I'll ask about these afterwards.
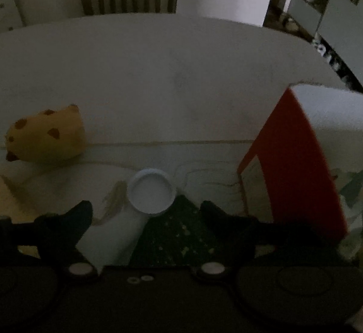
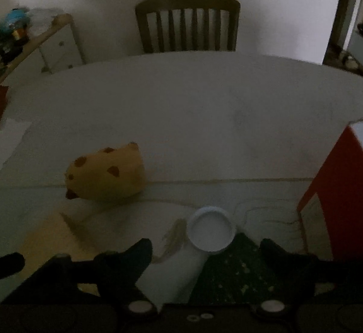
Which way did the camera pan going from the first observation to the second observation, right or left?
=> Left.
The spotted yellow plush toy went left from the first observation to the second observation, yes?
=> No.
